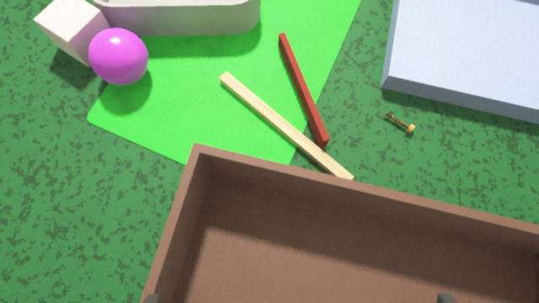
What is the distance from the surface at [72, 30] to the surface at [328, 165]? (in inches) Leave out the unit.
13.4
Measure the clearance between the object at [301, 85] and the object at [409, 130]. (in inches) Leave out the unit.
3.4
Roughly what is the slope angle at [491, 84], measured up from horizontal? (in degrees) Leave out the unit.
0
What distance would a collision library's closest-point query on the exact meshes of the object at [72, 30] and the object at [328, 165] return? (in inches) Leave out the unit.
6.1
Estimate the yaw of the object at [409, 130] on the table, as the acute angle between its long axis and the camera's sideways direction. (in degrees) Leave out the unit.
35
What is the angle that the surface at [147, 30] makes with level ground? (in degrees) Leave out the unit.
90
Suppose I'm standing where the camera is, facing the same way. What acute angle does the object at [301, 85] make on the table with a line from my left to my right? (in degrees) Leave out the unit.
71
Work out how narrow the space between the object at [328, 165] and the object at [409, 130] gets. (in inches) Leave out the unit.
3.7
